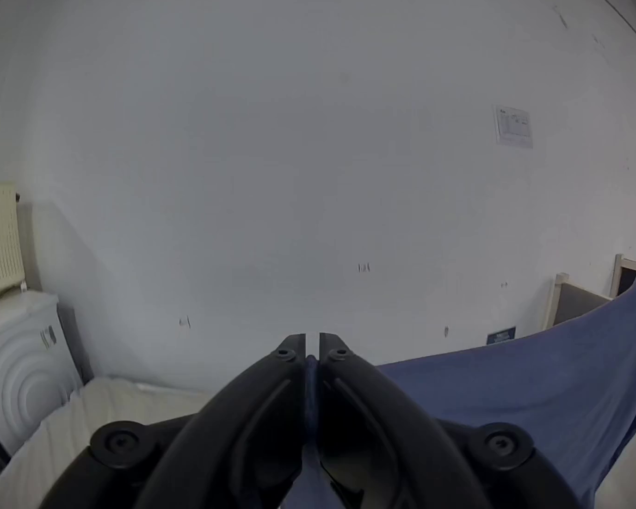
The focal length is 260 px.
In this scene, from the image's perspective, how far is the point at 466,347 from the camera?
96.1cm

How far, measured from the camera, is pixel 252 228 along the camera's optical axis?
0.82m

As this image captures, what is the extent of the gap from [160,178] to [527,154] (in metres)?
1.43

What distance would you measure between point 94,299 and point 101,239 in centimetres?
27.7

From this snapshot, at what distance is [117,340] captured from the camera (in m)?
0.89

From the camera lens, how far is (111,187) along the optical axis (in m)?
0.76

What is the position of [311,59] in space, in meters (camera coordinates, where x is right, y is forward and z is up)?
(-0.017, 0.707, 0.639)

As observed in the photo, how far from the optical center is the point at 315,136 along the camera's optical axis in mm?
767

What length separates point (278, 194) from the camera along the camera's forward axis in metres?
0.80

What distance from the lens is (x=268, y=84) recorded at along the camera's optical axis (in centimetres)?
72.0

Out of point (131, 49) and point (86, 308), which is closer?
point (131, 49)

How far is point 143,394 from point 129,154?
88.7cm

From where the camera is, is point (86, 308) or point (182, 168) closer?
point (182, 168)

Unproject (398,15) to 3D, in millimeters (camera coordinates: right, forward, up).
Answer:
(319, 673, 878)

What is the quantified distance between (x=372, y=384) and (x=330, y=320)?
84.0 centimetres

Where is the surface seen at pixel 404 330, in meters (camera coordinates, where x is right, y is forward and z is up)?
(0.319, 0.922, -0.285)

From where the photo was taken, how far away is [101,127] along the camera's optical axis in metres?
0.70

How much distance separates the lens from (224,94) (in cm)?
71.8

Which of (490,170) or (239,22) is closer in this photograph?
(239,22)

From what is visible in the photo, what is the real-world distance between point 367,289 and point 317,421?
0.81 m

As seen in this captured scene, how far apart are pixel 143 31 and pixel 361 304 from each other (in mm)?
1362
